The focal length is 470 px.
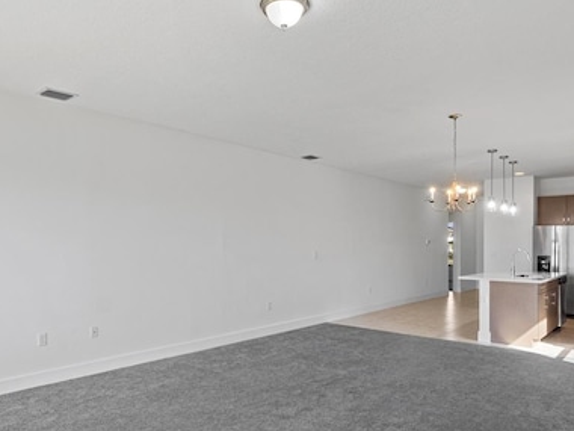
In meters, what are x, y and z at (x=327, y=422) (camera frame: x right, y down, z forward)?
(0.29, 1.54, 3.41)

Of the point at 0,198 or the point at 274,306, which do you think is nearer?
the point at 0,198

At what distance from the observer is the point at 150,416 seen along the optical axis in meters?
3.51

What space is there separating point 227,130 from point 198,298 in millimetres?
2077

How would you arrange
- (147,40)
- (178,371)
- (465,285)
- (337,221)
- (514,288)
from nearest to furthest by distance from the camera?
(147,40)
(178,371)
(514,288)
(337,221)
(465,285)

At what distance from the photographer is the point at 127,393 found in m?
4.04

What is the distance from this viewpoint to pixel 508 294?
6.24 meters

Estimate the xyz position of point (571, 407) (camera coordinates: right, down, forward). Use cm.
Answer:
(229, 155, 377)

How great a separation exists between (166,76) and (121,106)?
106 centimetres

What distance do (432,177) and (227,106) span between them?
5.84 metres

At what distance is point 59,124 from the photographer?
4.58 meters

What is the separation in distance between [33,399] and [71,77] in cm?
272

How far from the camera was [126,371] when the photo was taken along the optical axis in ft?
15.6

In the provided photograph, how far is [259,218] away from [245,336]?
5.41ft

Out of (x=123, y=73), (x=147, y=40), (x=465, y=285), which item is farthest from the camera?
(x=465, y=285)

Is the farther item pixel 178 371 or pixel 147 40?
pixel 178 371

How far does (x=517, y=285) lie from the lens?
622 centimetres

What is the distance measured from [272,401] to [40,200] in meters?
2.84

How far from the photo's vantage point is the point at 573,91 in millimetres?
4146

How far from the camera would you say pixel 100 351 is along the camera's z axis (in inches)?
187

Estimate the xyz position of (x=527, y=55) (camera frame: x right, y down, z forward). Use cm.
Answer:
(169, -111, 339)

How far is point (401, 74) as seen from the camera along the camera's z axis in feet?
12.4

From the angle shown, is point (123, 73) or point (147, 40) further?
point (123, 73)
